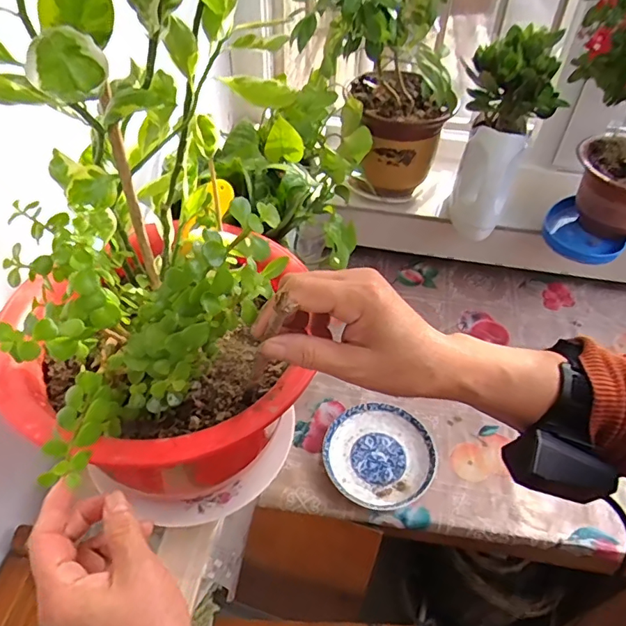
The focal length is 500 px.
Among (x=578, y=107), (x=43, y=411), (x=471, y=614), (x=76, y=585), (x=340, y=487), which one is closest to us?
(x=76, y=585)

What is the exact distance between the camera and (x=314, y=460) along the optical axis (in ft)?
2.346

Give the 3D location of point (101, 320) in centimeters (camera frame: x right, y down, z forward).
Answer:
(-13.7, 0.5, 32.6)

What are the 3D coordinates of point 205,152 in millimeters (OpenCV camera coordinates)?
(-75, -112, 349)

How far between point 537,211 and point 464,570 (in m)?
0.675

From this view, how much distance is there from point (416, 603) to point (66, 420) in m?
0.945

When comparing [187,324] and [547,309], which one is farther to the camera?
[547,309]

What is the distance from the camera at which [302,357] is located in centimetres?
29.9

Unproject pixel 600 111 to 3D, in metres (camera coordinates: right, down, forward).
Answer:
(0.487, -0.342, 0.847)

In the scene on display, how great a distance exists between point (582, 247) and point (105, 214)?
2.493ft

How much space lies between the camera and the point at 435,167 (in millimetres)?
1037

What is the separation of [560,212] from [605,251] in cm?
12.1

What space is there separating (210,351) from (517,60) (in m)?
0.600

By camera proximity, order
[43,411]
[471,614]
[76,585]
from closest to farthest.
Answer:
[76,585] < [43,411] < [471,614]

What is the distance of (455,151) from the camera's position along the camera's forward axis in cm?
106.9

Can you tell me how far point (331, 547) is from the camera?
846 millimetres

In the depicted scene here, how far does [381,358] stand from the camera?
0.972 ft

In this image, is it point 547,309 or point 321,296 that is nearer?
point 321,296

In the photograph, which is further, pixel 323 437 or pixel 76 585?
pixel 323 437

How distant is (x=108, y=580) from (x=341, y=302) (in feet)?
0.677

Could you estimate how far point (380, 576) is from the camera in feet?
3.351

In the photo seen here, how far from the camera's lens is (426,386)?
0.306 metres

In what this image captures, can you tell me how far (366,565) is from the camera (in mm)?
838
